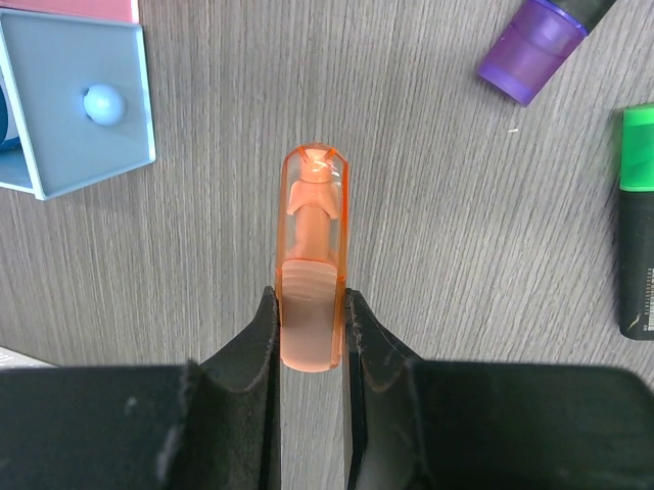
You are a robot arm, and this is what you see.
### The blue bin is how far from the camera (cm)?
18.2

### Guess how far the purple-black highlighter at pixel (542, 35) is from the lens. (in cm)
15.0

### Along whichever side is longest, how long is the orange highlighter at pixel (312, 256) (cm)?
8.1

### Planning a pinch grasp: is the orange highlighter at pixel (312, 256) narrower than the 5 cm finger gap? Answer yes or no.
yes

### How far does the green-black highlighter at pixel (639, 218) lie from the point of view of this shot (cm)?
16.4

